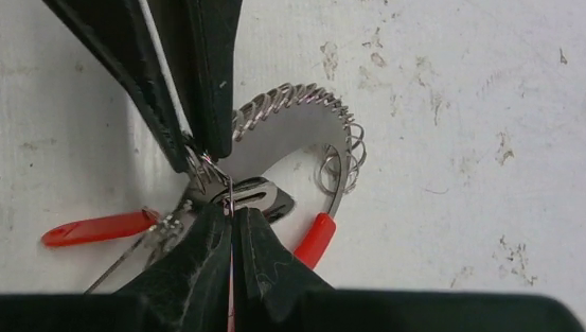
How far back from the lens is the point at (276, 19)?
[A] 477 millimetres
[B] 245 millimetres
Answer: [B] 245 millimetres
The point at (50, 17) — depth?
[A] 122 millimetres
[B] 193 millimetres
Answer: [B] 193 millimetres
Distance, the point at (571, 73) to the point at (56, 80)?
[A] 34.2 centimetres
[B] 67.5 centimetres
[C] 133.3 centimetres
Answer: [A] 34.2 centimetres
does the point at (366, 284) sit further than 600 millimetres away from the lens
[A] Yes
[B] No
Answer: [B] No
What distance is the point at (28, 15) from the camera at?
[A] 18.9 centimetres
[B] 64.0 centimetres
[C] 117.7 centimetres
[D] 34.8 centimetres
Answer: [A] 18.9 centimetres
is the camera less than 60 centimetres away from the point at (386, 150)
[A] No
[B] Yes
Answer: [B] Yes
